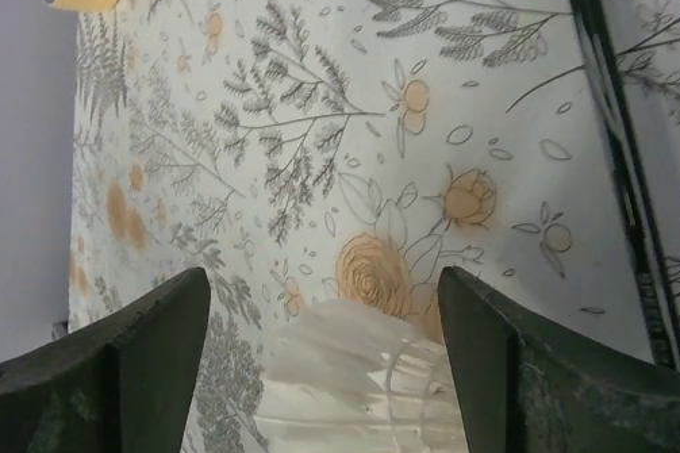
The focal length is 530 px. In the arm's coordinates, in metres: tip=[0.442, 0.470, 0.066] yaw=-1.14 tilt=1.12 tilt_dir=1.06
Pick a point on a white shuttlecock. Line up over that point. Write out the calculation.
White shuttlecock: at (358, 413)
Where the gripper would land: (426, 264)
Gap right in the image ≈ -0.017 m
Gap up in the image ≈ -0.053 m
Image right, in the arm's axes = (cos(yaw), sin(yaw)) = (cos(-1.14), sin(-1.14)) = (0.418, -0.909)
Image up, in the arm's axes = (-sin(yaw), cos(yaw)) = (0.909, 0.418)
Move = gap right × image right + gap up × image up = -0.017 × (0.418, -0.909) + (-0.053) × (0.909, 0.418) = (-0.055, -0.007) m
Goal = tip + move = (0.442, 0.470) + (-0.055, -0.007) = (0.387, 0.463) m
Length of the move = √((-0.055)² + (-0.007)²) = 0.055 m
Lined up to begin with (within 0.02 m)? 0.055 ≥ 0.02, so no
